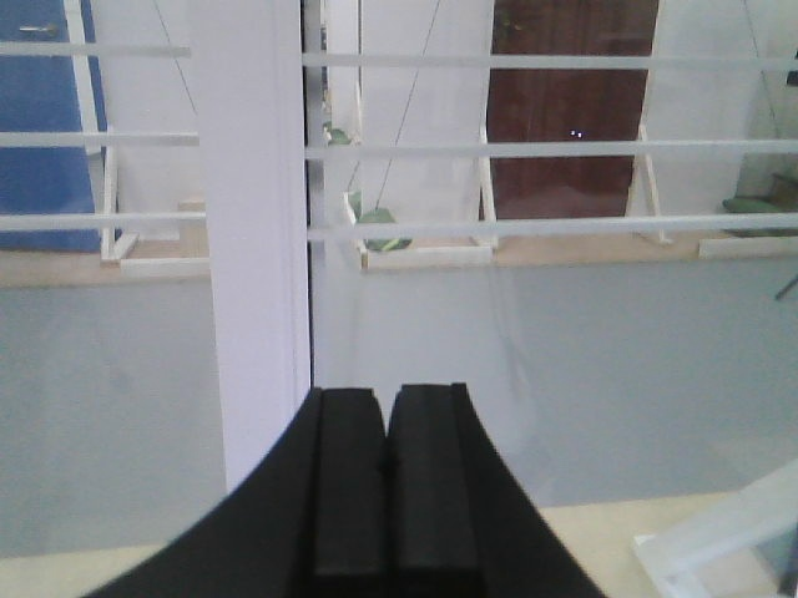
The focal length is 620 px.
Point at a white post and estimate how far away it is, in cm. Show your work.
Position in the image: (256, 248)
Opposite edges: (208, 244), (306, 239)
Size in pixels = √((306 − 208)² + (244 − 239)²) = 98 px
Physical size ≈ 7.5 cm
Distance = focal length × physical size ÷ size in pixels = 620 × 7.5 ÷ 98 = 47.4 cm
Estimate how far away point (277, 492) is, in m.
0.083
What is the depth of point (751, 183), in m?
0.545
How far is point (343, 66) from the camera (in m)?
0.452
